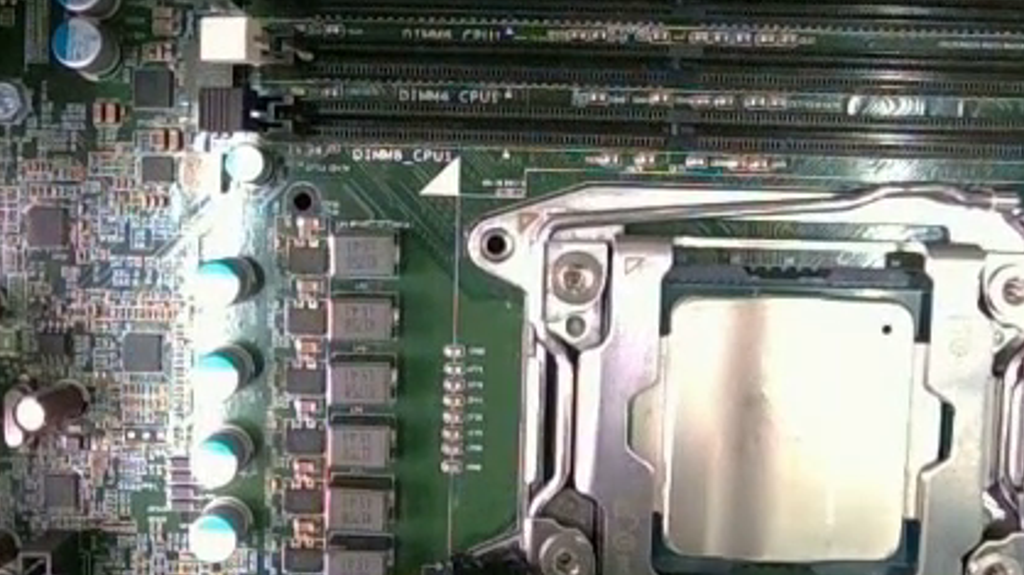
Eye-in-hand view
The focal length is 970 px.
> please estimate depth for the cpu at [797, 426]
About 0.154 metres.
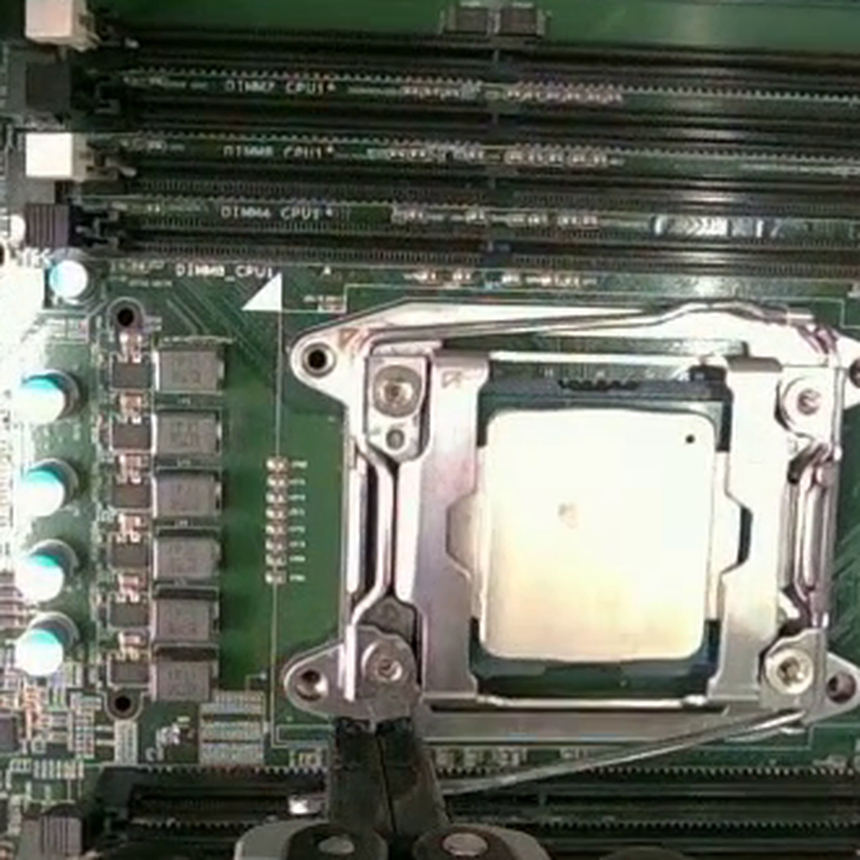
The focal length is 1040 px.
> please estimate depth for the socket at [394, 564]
About 0.175 metres.
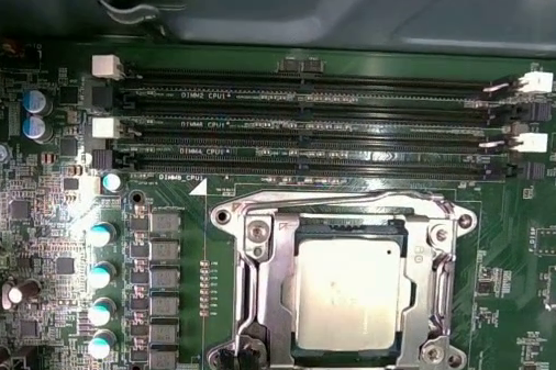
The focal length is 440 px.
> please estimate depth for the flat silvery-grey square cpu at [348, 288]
About 0.162 metres.
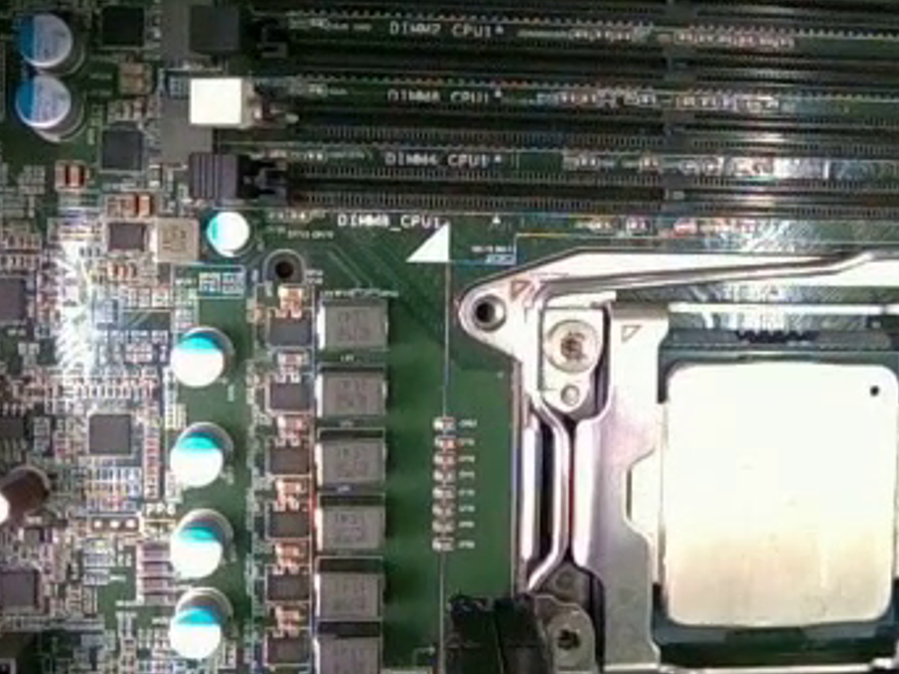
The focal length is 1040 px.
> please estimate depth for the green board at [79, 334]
About 0.163 metres.
